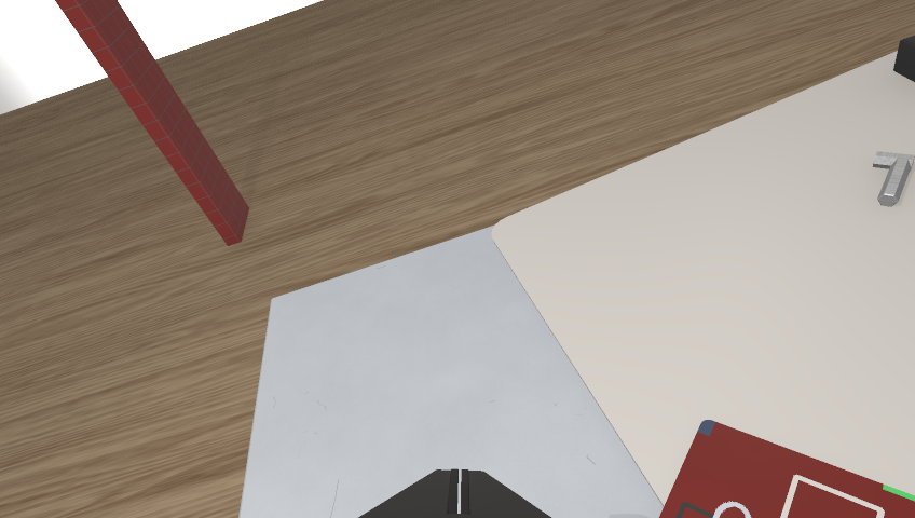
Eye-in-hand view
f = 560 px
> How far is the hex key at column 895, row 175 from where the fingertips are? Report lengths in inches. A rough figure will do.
11 inches.
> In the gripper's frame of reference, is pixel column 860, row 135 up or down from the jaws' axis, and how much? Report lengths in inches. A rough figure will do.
Estimate: 5 inches up.
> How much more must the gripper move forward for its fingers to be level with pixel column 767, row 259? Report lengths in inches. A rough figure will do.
Looks like 5 inches.
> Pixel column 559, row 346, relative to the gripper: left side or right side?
It's right for pixel column 559, row 346.
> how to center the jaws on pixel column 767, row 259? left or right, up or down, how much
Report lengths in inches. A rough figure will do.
6 inches right and 2 inches up, roughly.
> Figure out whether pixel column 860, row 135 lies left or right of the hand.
Right, no doubt.
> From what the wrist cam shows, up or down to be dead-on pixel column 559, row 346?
Head up to aim at pixel column 559, row 346.
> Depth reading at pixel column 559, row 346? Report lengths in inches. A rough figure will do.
11 inches from the camera.
